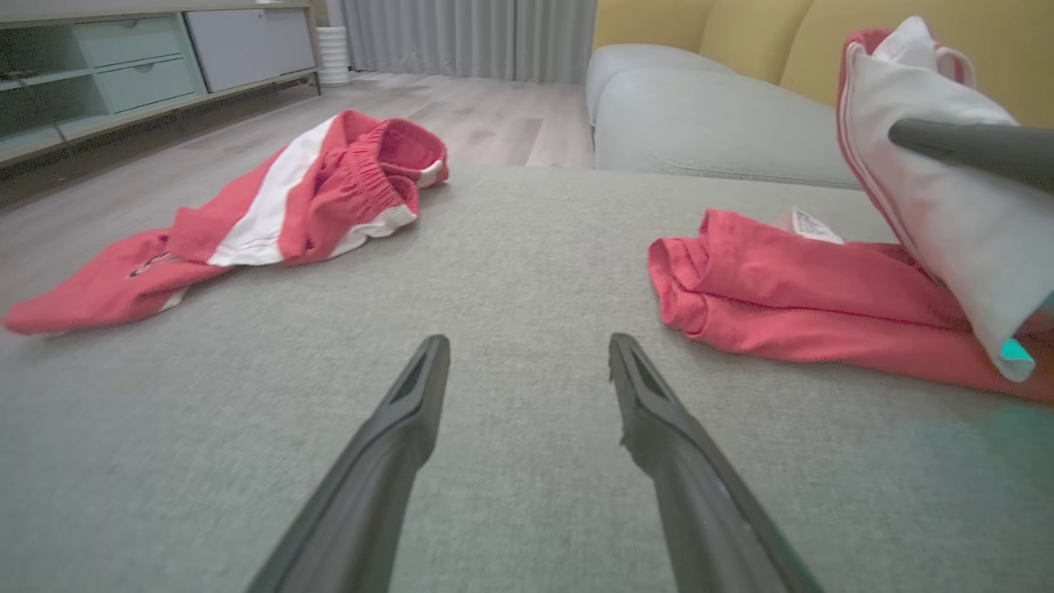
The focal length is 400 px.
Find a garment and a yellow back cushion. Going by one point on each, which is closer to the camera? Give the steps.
Garment: at (327, 196), depth ≈ 24.2 cm
Yellow back cushion: at (752, 25), depth ≈ 159.5 cm
Comparison: 24.2 < 159.5
Closer: garment
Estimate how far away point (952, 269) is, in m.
0.163
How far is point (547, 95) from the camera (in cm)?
278.1
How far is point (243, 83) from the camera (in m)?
1.891
